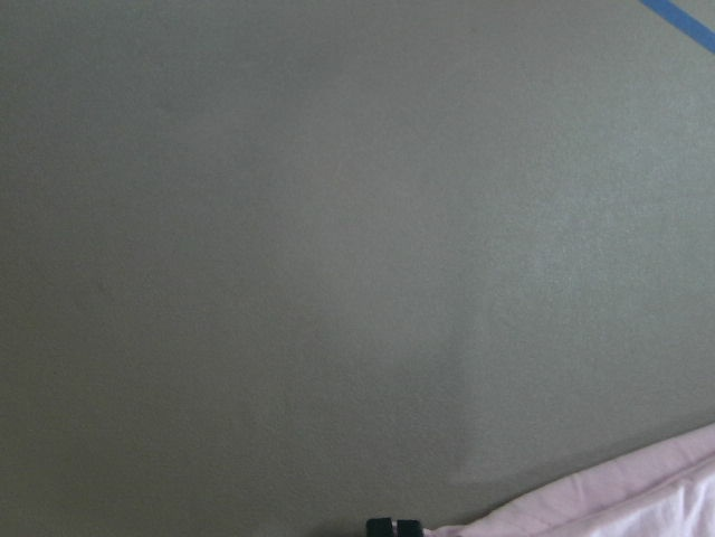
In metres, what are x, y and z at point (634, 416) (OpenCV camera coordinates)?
(0.100, 0.052, 0.187)

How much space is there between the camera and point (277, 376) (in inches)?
6.73

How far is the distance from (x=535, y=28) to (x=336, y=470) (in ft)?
0.619

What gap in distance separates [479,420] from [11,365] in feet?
0.496

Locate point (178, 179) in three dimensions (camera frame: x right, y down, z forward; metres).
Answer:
(-0.062, -0.032, 0.179)

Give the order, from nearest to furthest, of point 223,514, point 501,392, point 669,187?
point 223,514, point 501,392, point 669,187

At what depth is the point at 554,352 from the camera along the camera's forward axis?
0.187 m

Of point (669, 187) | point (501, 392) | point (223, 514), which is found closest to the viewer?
point (223, 514)

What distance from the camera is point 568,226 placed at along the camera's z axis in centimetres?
19.8

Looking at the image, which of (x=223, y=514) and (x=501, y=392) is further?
(x=501, y=392)

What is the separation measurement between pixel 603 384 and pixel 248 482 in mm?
128

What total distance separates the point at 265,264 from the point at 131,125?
6.7 centimetres

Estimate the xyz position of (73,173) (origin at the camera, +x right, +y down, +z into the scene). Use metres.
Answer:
(-0.095, -0.033, 0.174)

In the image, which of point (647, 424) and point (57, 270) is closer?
point (57, 270)

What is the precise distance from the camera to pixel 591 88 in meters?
0.213

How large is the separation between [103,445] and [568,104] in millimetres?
209

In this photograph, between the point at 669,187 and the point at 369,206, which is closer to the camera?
the point at 369,206

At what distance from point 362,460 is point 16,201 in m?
0.141

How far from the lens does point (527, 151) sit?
0.202m

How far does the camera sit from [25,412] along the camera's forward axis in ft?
0.516

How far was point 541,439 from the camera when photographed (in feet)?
0.591

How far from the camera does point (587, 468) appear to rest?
181 mm

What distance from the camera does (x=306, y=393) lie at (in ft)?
0.562
